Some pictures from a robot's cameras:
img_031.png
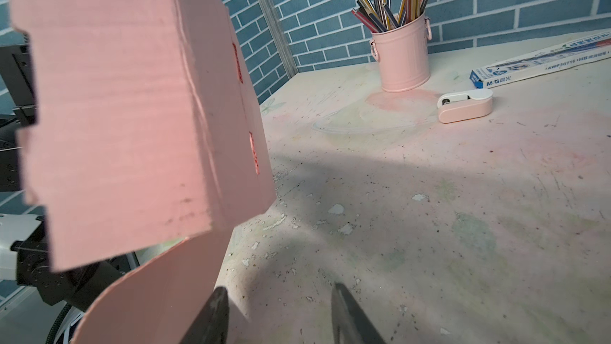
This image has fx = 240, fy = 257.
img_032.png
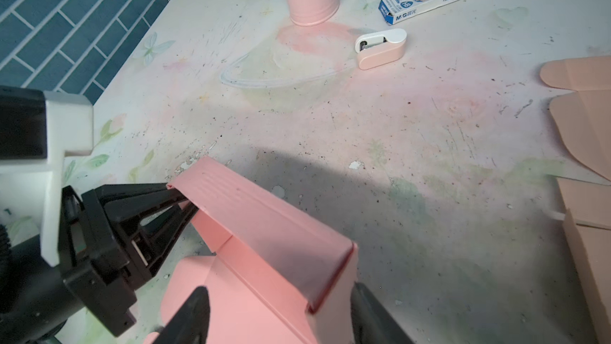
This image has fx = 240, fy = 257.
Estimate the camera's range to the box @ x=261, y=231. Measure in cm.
14.3 centimeters
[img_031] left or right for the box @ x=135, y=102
left
